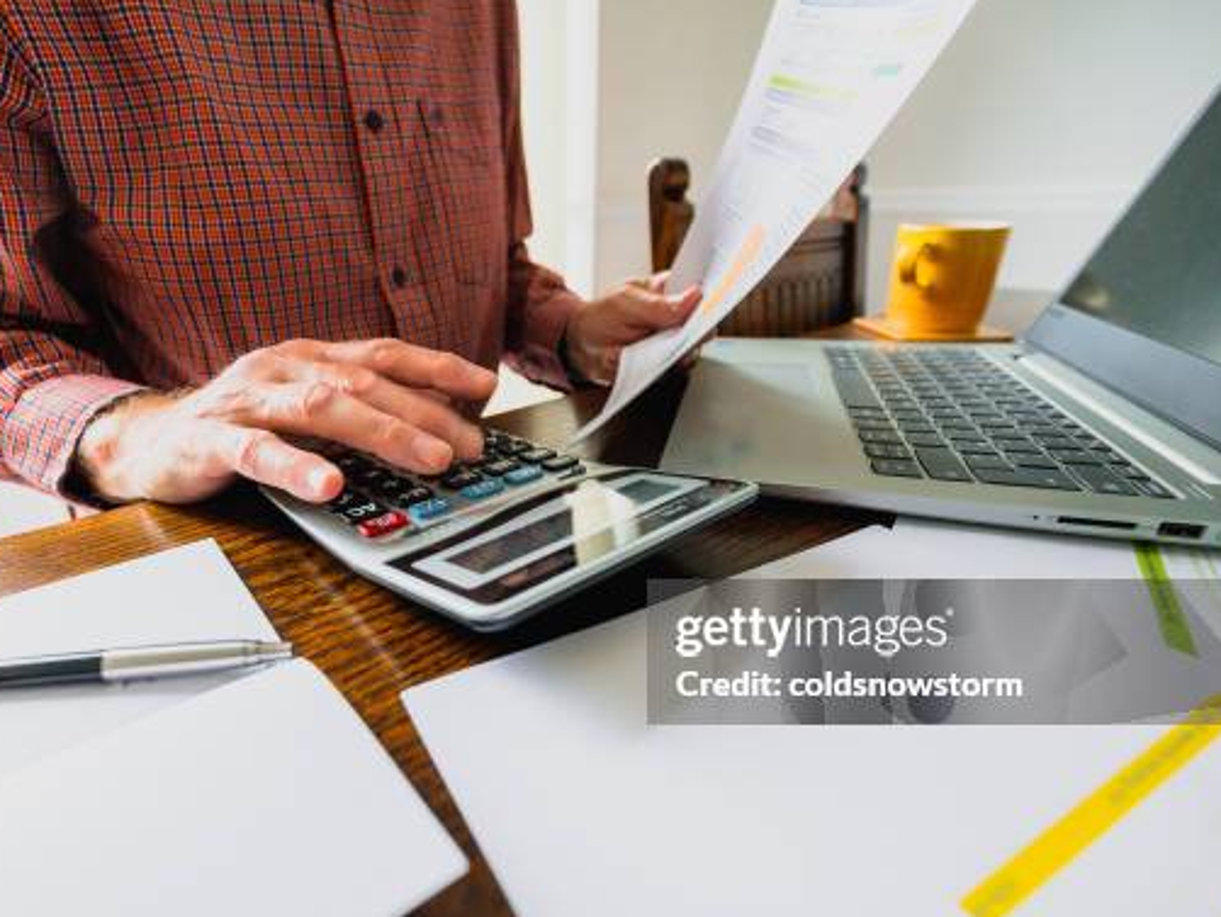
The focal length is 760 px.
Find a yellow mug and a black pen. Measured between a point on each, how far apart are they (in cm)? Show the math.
Yellow mug: pixel (944, 276), depth ~ 59.0 cm
Black pen: pixel (86, 665), depth ~ 23.4 cm
Offset in the image plane ~ 51.2 cm
Depth offset = 59.0 - 23.4 = 35.6 cm
Total distance = sqrt(offset in the image plane**2 + depth offset**2) = sqrt(51.2**2 + 35.6**2) = 62.4 cm
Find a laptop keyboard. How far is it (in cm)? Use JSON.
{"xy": [971, 424], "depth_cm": 34.9}
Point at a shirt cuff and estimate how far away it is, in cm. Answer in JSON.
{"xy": [57, 429], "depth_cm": 37.1}
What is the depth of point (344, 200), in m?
0.477
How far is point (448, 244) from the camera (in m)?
0.543
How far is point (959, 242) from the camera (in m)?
0.579
